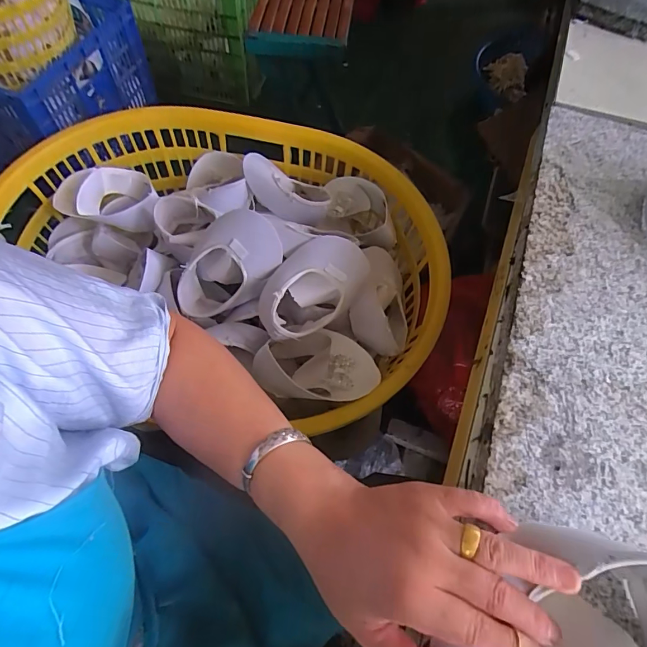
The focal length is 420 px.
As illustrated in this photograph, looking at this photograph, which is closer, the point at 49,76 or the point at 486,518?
the point at 486,518

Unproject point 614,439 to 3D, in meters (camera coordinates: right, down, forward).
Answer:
(0.209, 0.083, 0.300)

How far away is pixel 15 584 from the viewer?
0.604ft

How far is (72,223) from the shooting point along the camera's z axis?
620 millimetres

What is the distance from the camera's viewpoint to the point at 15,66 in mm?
1018

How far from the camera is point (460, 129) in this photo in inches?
49.93

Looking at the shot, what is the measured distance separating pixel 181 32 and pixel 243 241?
132.5 centimetres

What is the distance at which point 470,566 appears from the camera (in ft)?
0.76

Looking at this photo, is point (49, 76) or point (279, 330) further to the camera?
point (49, 76)

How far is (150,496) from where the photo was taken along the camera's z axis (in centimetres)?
38.1

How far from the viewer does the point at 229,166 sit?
71.0 centimetres

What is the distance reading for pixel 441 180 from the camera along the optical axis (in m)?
1.20

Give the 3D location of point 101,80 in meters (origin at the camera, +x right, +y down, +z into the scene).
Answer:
(-0.639, -0.700, 1.208)

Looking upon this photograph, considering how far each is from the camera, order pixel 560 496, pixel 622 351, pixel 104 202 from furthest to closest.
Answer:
pixel 104 202 → pixel 622 351 → pixel 560 496

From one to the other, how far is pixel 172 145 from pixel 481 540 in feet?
2.27

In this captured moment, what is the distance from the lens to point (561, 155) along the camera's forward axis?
43.6 centimetres

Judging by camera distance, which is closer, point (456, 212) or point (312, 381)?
point (312, 381)

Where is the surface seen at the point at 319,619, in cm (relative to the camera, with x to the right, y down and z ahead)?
(-0.5, 33.1, 46.8)

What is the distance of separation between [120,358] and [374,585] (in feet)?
0.69

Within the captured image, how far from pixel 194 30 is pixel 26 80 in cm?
60.1

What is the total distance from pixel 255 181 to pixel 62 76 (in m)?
0.83

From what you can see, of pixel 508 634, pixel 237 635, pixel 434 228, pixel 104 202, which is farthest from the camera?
pixel 104 202

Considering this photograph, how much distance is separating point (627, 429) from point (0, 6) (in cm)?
133.3
